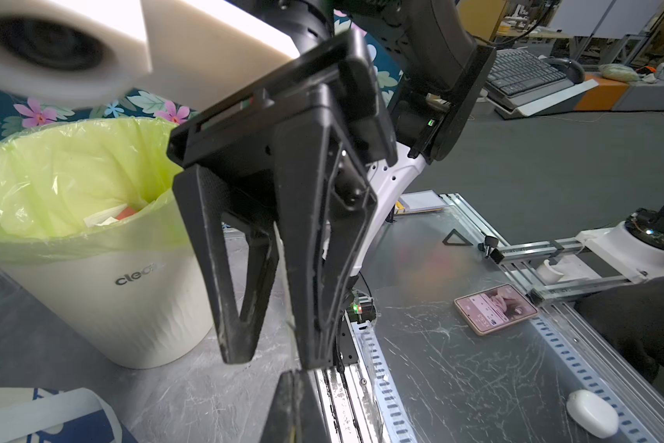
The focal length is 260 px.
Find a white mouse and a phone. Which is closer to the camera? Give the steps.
White mouse: at (592, 414), depth ≈ 41.0 cm
Phone: at (497, 308), depth ≈ 56.7 cm
Depths: 41.0 < 56.7
Closer to the camera: white mouse
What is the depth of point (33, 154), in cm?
35.9
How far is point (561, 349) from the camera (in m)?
0.513
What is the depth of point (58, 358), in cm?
45.0
